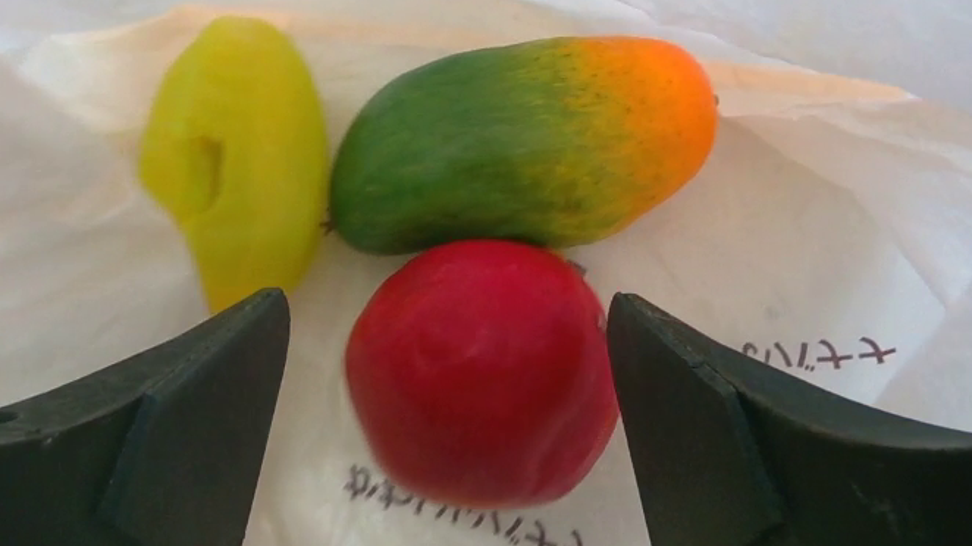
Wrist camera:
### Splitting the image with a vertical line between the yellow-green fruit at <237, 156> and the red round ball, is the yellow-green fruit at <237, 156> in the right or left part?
Left

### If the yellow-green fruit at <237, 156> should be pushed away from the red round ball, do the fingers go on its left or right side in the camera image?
Right

